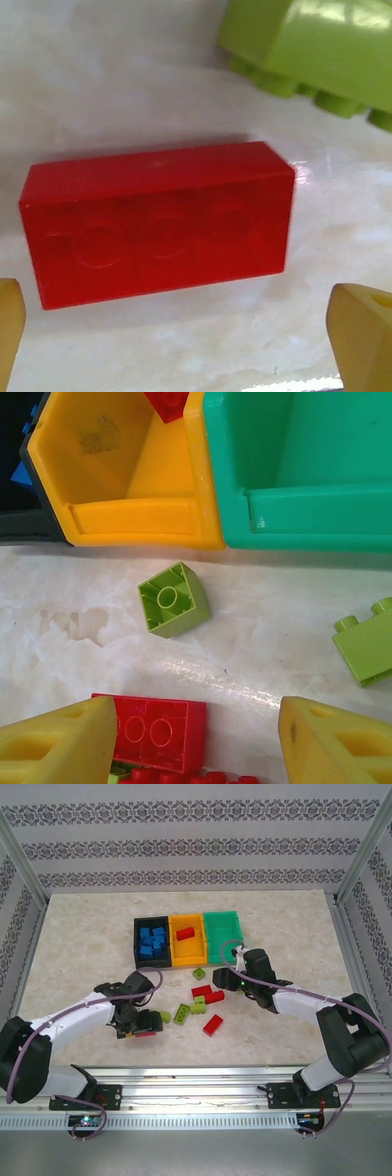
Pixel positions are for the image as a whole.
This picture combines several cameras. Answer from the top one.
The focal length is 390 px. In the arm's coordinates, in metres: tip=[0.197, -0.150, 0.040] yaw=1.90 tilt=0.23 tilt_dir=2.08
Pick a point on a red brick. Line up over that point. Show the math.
Red brick: pixel (159, 221)
Spot straight below the gripper: (170, 283)
Offset right in the picture ≈ -0.003 m
Offset up in the picture ≈ 0.019 m
Picture right, in the arm's axes = (cos(yaw), sin(yaw)) = (cos(1.90), sin(1.90)) = (-0.323, 0.946)
Picture up, in the arm's axes = (-sin(yaw), cos(yaw)) = (-0.946, -0.323)
Move = offset right × picture right + offset up × picture up = -0.003 × (-0.323, 0.946) + 0.019 × (-0.946, -0.323) = (-0.017, -0.009) m
Target = tip + move = (0.197, -0.150) + (-0.017, -0.009) = (0.180, -0.159) m
Distance to move = √((-0.017)² + (-0.009)²) = 0.019 m
Lined up before moving (within 0.02 m)? 0.019 < 0.02, so yes
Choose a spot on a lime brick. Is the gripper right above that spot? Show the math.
Lime brick: pixel (365, 51)
Spot straight below the gripper: (170, 283)
Offset right in the picture ≈ 0.037 m
Offset up in the picture ≈ 0.059 m
Picture right, in the arm's axes = (cos(yaw), sin(yaw)) = (cos(1.90), sin(1.90)) = (-0.323, 0.946)
Picture up, in the arm's axes = (-sin(yaw), cos(yaw)) = (-0.946, -0.323)
Move = offset right × picture right + offset up × picture up = 0.037 × (-0.323, 0.946) + 0.059 × (-0.946, -0.323) = (-0.068, 0.016) m
Target = tip + move = (0.197, -0.150) + (-0.068, 0.016) = (0.129, -0.134) m
Distance to move = √((-0.068)² + 0.016²) = 0.070 m
Lined up (within 0.02 m)? 0.070 ≥ 0.02, so no
